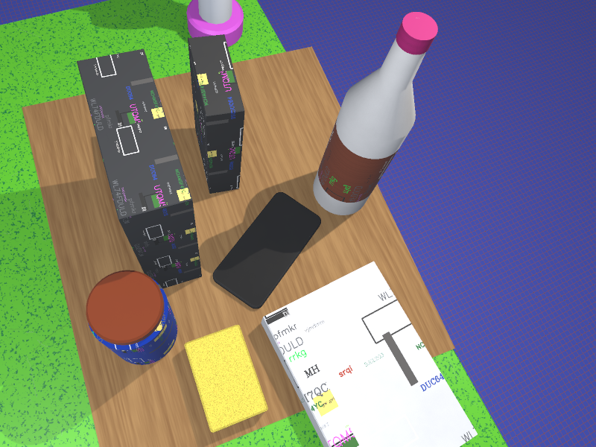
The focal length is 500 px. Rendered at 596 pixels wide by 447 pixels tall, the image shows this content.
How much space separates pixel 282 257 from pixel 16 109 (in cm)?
40.4

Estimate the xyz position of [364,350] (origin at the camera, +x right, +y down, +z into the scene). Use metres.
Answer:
(0.076, 0.144, 0.572)

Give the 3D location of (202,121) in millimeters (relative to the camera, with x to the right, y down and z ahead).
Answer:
(-104, -111, 550)

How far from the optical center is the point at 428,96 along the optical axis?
1965mm

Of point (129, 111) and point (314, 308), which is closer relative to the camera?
point (129, 111)

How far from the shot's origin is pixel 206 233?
635 mm

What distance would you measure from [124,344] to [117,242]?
0.643 ft

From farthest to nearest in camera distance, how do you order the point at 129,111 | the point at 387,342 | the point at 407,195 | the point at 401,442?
the point at 407,195 → the point at 387,342 → the point at 401,442 → the point at 129,111

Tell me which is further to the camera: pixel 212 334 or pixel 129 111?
pixel 212 334

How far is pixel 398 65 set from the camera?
43.7cm

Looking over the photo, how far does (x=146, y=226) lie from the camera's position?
1.397ft

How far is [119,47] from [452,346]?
0.613 meters

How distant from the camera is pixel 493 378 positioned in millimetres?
1571

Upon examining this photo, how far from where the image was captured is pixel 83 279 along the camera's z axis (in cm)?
59.2

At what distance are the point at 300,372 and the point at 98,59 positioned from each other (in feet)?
1.225

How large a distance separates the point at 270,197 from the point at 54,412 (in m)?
0.350

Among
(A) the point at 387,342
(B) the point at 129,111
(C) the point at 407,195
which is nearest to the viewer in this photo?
(B) the point at 129,111

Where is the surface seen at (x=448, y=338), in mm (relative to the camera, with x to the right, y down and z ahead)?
(187, 143, 626)

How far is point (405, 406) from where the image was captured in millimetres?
555

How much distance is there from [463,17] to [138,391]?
2116 millimetres

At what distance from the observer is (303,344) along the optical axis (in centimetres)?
56.5

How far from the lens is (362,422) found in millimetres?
542

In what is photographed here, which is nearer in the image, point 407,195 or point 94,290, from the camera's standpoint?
point 94,290
